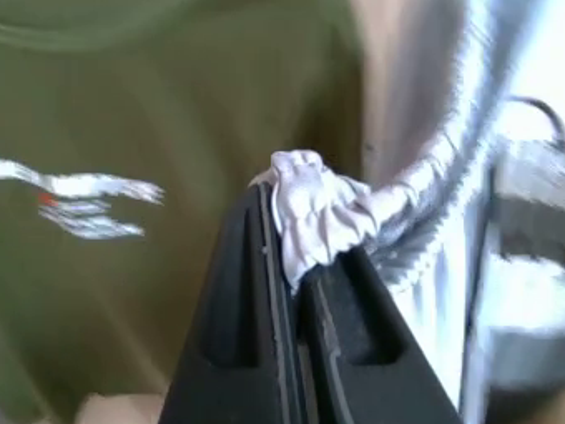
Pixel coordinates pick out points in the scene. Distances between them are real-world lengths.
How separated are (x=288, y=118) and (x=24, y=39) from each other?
18.4 cm

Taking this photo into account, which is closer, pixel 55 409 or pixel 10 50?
pixel 10 50

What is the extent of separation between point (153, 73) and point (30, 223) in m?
0.200

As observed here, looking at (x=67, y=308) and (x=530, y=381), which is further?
(x=530, y=381)

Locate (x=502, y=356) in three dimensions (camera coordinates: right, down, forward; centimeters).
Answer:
(33.6, 22.4, 85.7)

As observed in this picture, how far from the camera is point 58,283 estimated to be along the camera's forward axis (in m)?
0.512

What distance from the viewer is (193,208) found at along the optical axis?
0.423m

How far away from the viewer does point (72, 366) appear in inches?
23.92

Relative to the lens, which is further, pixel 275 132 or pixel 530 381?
pixel 530 381

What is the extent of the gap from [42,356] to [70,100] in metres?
0.336

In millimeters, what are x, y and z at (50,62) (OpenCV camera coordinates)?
(-159, -102, 358)

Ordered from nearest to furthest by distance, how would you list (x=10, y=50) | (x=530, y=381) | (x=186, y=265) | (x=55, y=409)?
(x=10, y=50), (x=186, y=265), (x=55, y=409), (x=530, y=381)

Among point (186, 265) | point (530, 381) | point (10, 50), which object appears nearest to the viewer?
point (10, 50)

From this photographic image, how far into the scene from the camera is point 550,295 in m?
0.757

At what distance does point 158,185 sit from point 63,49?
0.391 ft

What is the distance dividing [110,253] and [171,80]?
0.614 ft

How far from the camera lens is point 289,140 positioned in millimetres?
372

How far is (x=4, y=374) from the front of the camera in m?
0.601

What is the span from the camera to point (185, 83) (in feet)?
1.175

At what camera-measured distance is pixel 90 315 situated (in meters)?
0.548

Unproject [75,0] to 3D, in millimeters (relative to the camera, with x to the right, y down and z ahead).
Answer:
(-130, -132, 329)

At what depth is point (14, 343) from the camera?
0.547 m

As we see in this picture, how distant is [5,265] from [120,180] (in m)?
0.170
